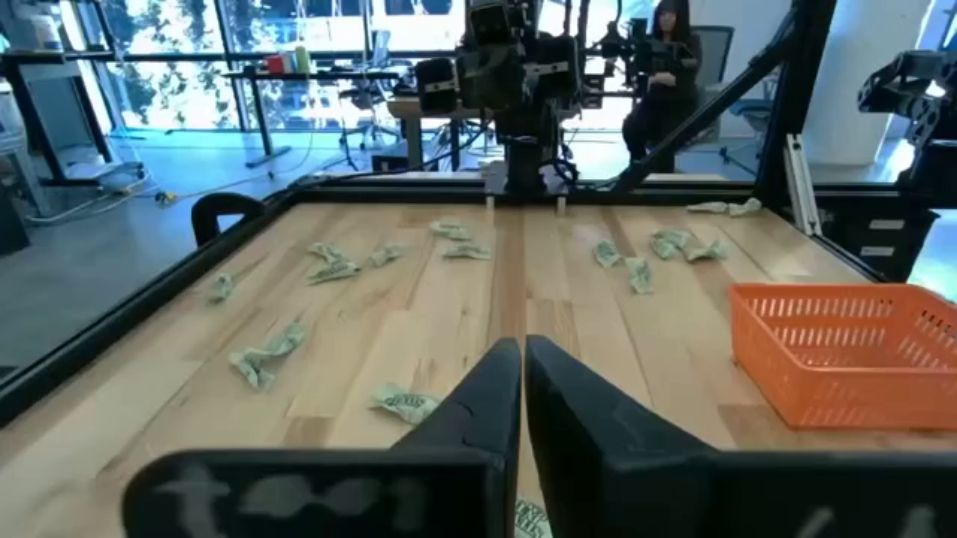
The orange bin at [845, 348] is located 401 millimeters from the end effector's fingertips.
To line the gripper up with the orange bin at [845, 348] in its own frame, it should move 284 millimeters to the right and 134 millimeters down.
